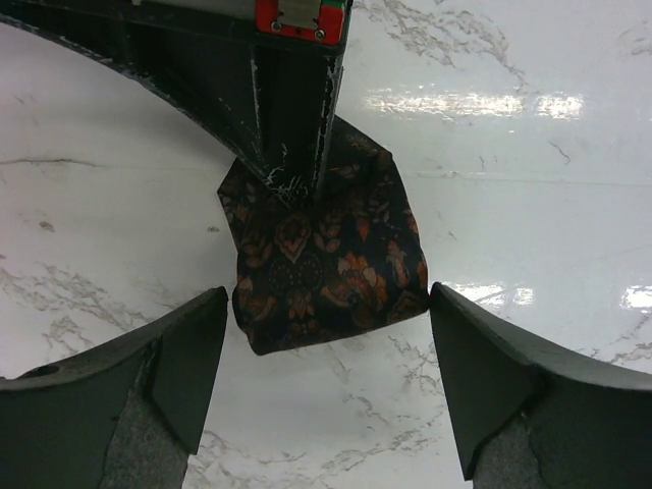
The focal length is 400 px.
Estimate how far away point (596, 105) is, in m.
0.177
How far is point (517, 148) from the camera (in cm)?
18.0
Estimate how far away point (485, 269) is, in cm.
18.8
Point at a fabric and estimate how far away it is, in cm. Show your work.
Pixel: (331, 270)
Opposite edges: (238, 253), (411, 211)
Span in pixels = √((411 − 238)² + (253 − 211)²) = 178 px
Actual span ≈ 6.1 cm
Depth = focal length × actual span ÷ span in pixels = 400 × 6.1 ÷ 178 = 13.7 cm
